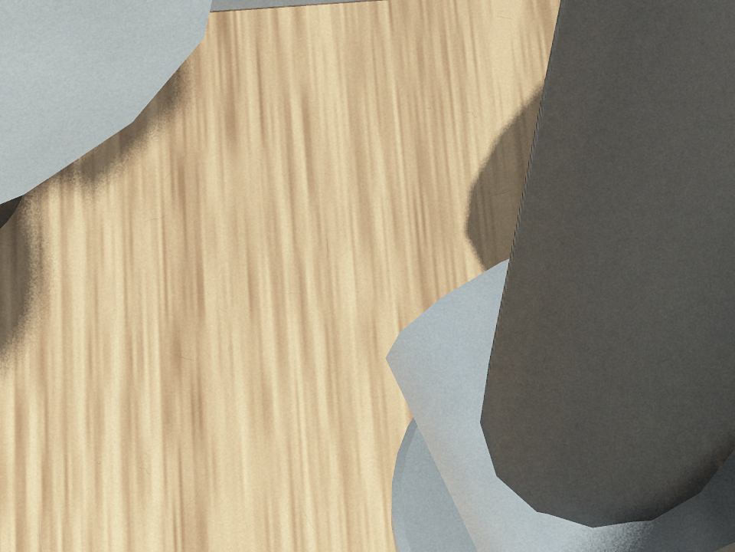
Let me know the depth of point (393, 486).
71.6 cm
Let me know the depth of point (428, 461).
71.7 cm
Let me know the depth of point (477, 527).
60.3 cm
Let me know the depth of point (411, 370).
61.4 cm
